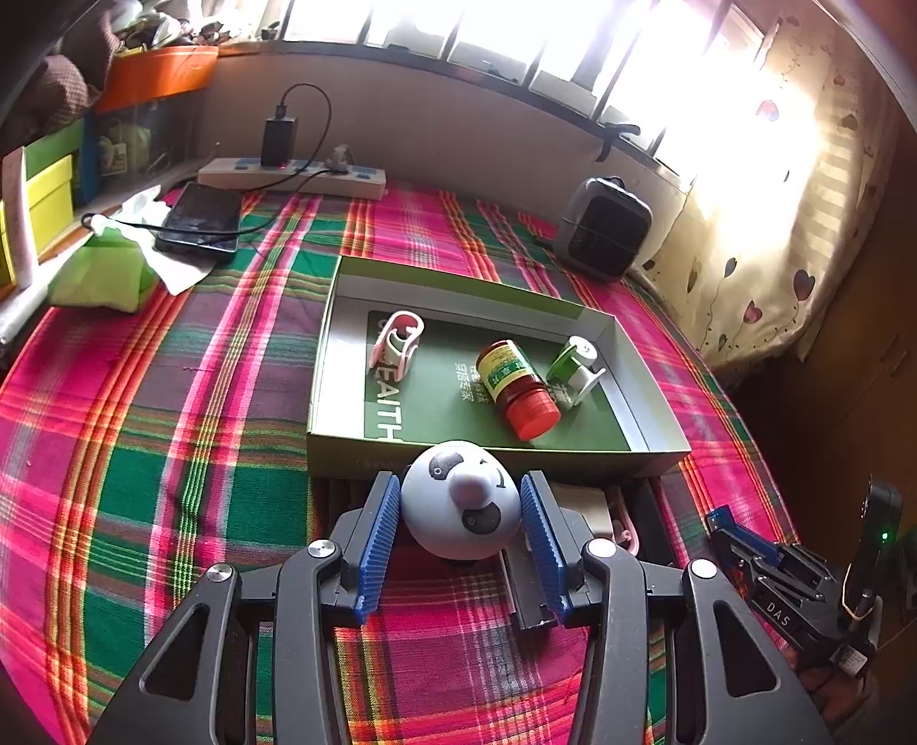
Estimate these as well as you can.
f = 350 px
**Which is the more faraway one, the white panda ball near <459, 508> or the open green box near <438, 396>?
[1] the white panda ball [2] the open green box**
[2] the open green box

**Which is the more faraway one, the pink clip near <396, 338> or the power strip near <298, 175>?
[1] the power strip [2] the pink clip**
[1] the power strip

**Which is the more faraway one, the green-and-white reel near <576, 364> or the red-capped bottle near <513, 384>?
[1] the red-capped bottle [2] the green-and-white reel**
[2] the green-and-white reel

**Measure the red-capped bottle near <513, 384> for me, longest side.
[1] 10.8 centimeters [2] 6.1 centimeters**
[2] 6.1 centimeters

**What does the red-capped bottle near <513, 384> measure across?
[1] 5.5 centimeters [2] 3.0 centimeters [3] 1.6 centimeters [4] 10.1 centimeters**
[2] 3.0 centimeters

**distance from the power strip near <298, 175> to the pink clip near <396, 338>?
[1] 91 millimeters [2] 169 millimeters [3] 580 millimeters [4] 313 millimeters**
[4] 313 millimeters

